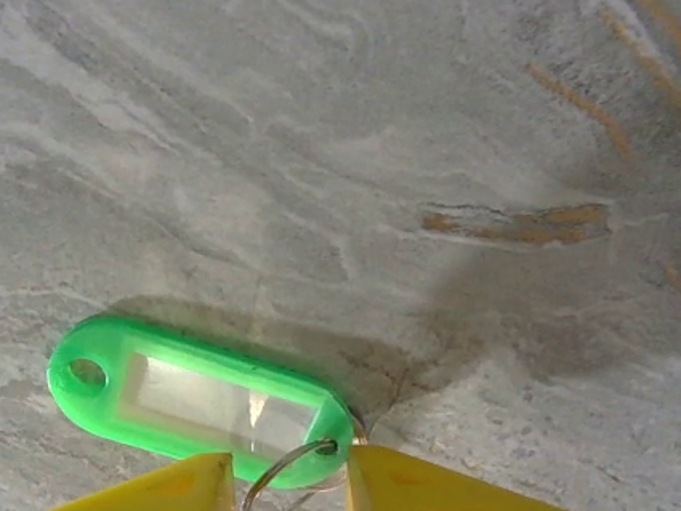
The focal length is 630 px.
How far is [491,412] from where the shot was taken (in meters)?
0.101

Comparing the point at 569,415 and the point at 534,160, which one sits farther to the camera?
the point at 569,415

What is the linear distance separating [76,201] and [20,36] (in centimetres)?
2.2

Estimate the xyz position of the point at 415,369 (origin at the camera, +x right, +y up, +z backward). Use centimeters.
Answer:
(1.1, -1.7, -9.7)

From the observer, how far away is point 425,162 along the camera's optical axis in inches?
3.12

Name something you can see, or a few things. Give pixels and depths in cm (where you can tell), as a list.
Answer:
- green plastic key tag [194,402]: 9.6 cm
- small wire ring [245,506]

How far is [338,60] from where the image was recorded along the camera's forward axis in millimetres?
72

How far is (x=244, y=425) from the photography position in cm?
9.9

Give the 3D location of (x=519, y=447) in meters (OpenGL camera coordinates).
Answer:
(0.029, -0.031, -0.106)

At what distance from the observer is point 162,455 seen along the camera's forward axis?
4.17 inches

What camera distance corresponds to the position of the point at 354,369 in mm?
96

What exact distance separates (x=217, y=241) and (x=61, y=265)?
0.076 feet

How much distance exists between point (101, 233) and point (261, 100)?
29 mm

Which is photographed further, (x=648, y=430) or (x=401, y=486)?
(x=648, y=430)

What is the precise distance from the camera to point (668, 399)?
3.96 inches

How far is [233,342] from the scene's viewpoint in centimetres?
9.3

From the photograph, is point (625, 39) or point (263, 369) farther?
point (263, 369)

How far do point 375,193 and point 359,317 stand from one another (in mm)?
20
